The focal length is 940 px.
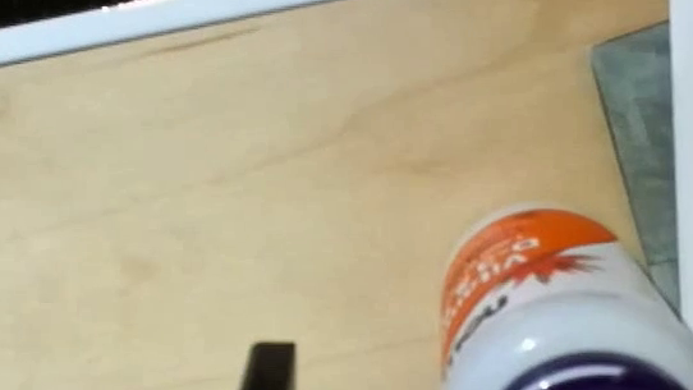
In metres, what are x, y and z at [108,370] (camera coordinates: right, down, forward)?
(-0.068, 0.050, 0.266)

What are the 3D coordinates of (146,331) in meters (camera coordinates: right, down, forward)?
(-0.056, 0.038, 0.263)

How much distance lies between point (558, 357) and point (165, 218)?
0.129m

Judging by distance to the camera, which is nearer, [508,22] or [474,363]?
[474,363]

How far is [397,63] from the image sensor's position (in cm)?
24.2

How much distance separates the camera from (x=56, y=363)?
0.267 metres

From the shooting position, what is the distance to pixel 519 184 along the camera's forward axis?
0.807 ft

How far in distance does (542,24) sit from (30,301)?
15.7 centimetres

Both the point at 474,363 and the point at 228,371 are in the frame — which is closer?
the point at 474,363

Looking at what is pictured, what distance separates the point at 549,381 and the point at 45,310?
16.0 centimetres

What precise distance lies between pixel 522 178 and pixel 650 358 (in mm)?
92

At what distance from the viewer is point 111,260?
0.259 metres

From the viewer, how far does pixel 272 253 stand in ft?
0.836

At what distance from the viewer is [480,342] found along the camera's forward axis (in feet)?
0.589

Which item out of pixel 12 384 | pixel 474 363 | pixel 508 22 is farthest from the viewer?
pixel 12 384

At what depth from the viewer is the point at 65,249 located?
25.9 centimetres

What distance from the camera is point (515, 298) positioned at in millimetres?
185

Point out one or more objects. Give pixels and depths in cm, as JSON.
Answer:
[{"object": "white bottle", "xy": [568, 329], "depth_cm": 16.7}]
